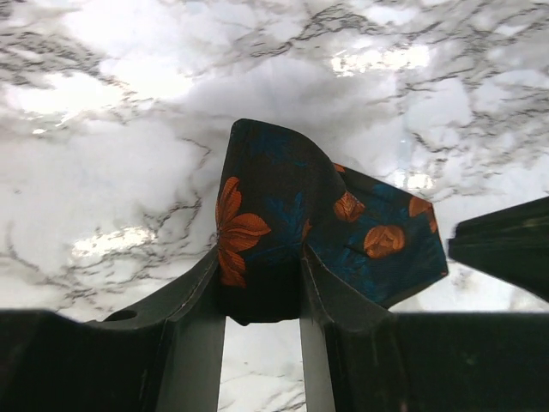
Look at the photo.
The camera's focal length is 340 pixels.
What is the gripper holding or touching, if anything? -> Dark fabric with orange flowers
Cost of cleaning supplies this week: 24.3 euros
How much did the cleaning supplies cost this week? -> The cleaning supplies cost 24.3 euros this week.
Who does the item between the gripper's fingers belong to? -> I can't tell who owns it from the photo.
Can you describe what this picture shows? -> A black two-fingered gripper pinches a piece of dark cloth with orange flowers and blue leafy patterns above a white and grey marble-patterned surface, with another dark object at the right edge.
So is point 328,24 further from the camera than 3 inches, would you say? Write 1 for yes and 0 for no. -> 1
